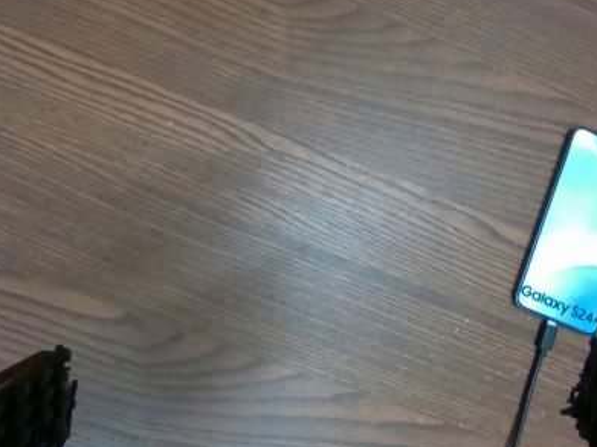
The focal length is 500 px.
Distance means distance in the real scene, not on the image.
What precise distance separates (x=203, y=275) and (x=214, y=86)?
0.142m

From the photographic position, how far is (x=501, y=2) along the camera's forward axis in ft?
1.321

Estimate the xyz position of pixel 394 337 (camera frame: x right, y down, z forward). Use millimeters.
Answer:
(74, 88, 382)

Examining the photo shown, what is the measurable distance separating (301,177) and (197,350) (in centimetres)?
14.8

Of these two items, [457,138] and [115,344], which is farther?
[457,138]

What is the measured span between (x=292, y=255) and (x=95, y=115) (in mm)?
177

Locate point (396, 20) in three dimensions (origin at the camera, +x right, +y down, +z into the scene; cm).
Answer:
(7.9, -16.4, 39.1)

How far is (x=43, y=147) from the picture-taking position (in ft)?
1.174

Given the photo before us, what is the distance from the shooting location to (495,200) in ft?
1.295

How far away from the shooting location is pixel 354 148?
38.3 centimetres

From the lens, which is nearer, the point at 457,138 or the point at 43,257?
the point at 43,257

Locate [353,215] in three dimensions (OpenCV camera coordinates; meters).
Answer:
(0.042, -0.006, 0.381)

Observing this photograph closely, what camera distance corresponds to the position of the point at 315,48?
383 mm

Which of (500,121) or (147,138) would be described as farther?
(500,121)

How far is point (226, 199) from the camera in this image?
1.217 ft

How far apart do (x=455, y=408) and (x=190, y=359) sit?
0.206m

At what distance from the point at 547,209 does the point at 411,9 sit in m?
0.195

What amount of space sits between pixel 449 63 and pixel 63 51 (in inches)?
11.70

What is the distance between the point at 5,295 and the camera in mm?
352

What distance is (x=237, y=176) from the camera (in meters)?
0.372

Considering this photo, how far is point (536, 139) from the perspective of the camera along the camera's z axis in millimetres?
401
